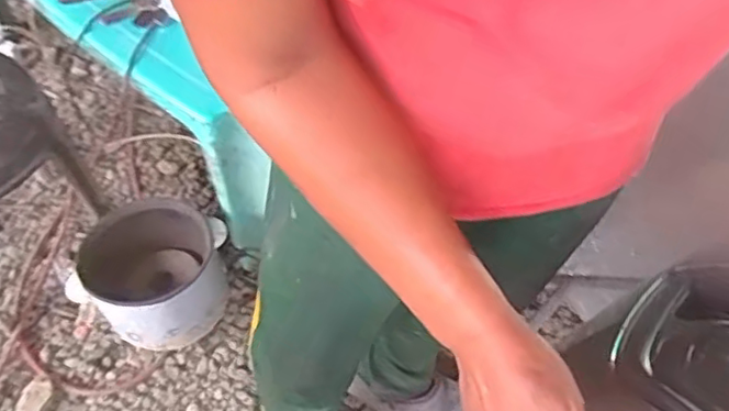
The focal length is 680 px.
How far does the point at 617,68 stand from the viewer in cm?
38.4

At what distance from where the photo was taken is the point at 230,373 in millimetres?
1278

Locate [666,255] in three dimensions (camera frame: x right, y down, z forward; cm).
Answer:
(60.5, 10.0, 136.3)

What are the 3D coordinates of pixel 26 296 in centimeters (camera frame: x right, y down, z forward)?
(-66.0, 17.7, 133.1)

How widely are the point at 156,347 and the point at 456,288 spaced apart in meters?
0.913

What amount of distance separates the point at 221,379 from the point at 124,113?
0.726m

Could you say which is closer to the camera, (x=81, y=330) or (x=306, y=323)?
(x=306, y=323)

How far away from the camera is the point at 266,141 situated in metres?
0.424

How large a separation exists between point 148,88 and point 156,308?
0.379 metres

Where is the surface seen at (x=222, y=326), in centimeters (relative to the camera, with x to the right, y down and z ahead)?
(-27.8, 23.7, 133.0)

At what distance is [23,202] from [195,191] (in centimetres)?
36.2

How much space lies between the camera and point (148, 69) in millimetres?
1187

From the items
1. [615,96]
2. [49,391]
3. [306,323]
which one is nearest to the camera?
[615,96]

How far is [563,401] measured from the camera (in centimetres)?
46.4

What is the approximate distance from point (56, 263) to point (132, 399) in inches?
13.38

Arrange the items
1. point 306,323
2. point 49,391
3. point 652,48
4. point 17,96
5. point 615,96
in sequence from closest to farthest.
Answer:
point 652,48, point 615,96, point 306,323, point 17,96, point 49,391

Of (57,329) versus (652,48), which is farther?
(57,329)

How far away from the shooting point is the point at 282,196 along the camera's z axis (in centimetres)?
65.6

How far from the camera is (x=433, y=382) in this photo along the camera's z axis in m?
1.201

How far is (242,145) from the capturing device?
115.8 centimetres

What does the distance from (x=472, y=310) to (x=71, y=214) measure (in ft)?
3.941

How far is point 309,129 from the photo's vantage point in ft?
1.348

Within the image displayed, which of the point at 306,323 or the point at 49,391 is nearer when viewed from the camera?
the point at 306,323
